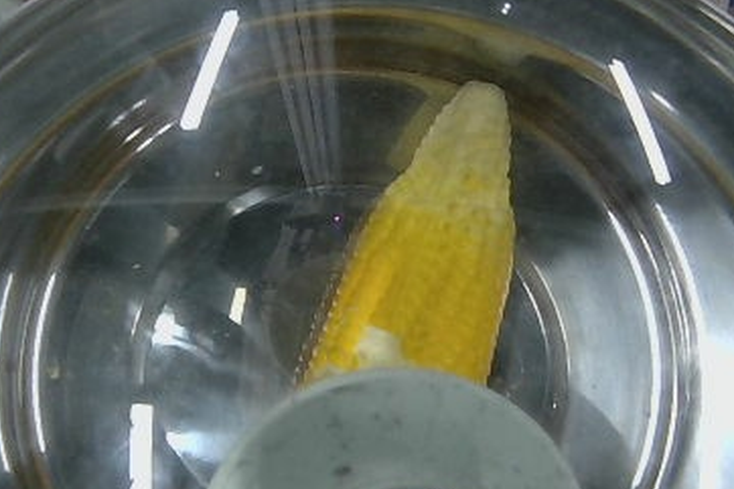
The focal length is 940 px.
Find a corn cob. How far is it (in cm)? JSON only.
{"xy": [418, 297], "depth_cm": 24.0}
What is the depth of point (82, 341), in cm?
25.0
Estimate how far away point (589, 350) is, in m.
0.264
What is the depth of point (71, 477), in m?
0.261
